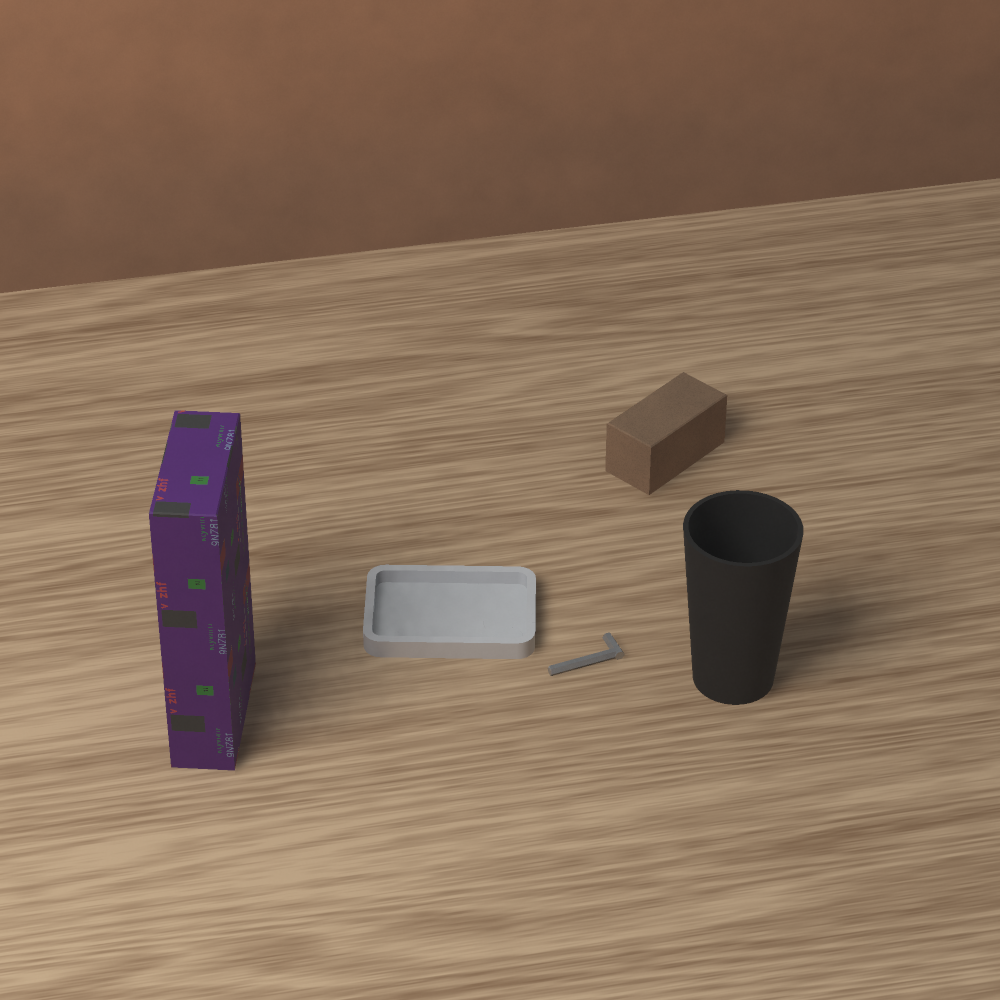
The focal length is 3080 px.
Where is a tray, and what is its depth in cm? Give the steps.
Position in the image: (450, 612)
Opposite edges: (364, 610), (535, 613)
Apparent size = √((535 − 364)² + (613 − 610)²) = 171 px
Real size ≈ 10.2 cm
Distance from the camera = focal length × real size ÷ apparent size = 3080 × 10.2 ÷ 171 = 183.7 cm
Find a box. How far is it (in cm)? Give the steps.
Position in the image: (665, 433)
Opposite edges: (609, 472), (722, 393)
Apparent size = √((722 − 609)² + (472 − 393)²) = 138 px
Real size ≈ 8.8 cm
Distance from the camera = focal length × real size ÷ apparent size = 3080 × 8.8 ÷ 138 = 196.4 cm
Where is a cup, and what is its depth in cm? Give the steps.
Position in the image: (739, 590)
Opposite edges: (743, 490), (743, 703)
Apparent size = 703 − 490 = 213 px
Real size ≈ 12.6 cm
Distance from the camera = focal length × real size ÷ apparent size = 3080 × 12.6 ÷ 213 = 182.2 cm
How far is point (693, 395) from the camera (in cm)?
196.2
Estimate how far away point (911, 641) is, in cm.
183.7
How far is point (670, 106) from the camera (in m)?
2.268
